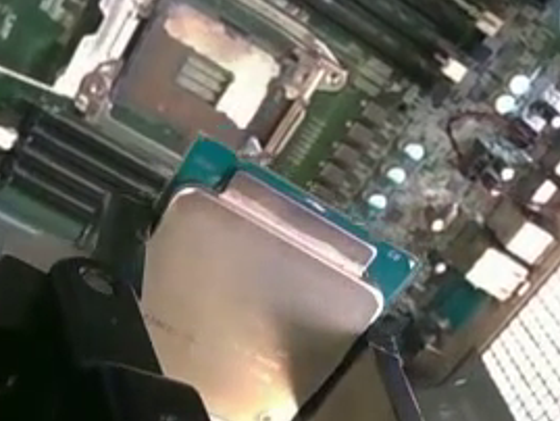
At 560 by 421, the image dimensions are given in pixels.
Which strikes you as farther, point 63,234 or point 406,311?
point 406,311

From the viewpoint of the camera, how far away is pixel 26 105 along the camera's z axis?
0.34 m

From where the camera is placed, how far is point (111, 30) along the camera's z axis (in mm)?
326

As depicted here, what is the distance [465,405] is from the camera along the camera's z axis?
343 mm

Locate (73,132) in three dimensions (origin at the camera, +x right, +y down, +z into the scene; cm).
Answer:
(-8.6, -3.2, 34.6)

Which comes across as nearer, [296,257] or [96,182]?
[296,257]

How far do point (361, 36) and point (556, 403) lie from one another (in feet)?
0.53

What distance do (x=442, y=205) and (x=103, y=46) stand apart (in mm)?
162

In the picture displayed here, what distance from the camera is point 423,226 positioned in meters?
0.38

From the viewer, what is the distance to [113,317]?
10.2 centimetres

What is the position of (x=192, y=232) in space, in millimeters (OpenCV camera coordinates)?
(-14, 4, 135)

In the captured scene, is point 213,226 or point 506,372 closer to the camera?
point 213,226

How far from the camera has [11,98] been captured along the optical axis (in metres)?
0.34

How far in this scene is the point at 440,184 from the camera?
14.76 inches

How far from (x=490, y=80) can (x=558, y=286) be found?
0.09 meters

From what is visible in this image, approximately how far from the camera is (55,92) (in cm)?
34.1

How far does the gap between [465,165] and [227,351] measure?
246mm
